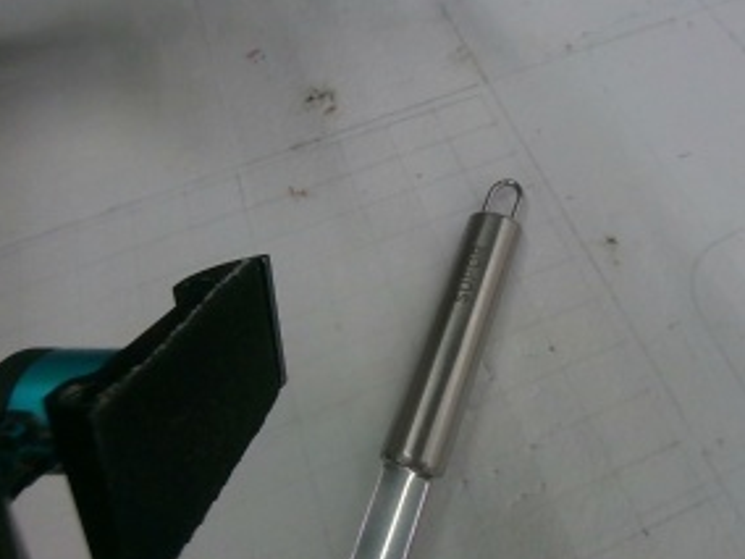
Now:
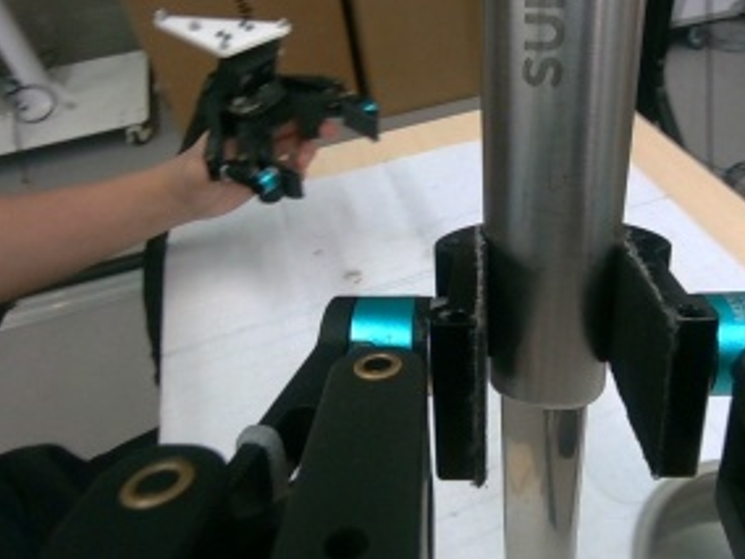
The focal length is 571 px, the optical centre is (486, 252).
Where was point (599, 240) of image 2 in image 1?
moved
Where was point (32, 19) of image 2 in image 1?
out of view
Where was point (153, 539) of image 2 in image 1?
on the gripper
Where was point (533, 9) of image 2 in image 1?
moved
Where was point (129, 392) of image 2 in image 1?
hidden
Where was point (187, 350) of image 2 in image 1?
[3, 256]
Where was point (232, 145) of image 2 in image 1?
out of view
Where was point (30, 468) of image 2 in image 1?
out of view
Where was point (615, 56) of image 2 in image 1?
moved
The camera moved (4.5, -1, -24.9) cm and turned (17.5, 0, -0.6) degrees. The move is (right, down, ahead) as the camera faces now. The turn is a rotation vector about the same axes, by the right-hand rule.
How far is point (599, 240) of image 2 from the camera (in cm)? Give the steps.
Match in image 1: it moved, so can't triangulate
Depth: about 9.5 cm
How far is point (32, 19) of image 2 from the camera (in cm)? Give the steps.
Match in image 1: out of view, so can't triangulate
Depth: about 209.8 cm
